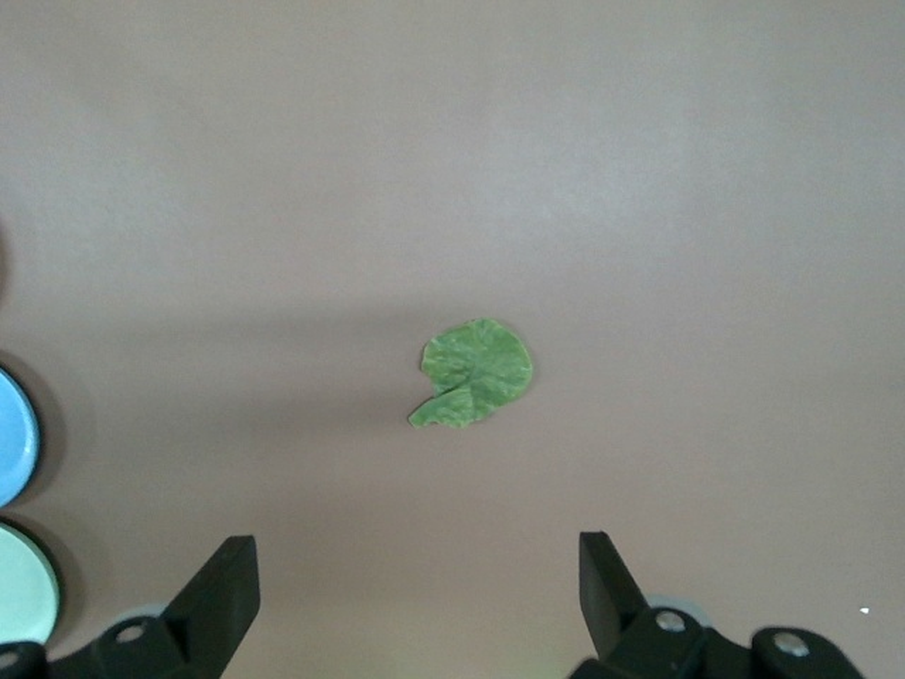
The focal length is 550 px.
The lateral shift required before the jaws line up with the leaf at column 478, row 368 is 4cm to the right.
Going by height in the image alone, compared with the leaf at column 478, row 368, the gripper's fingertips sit lower.
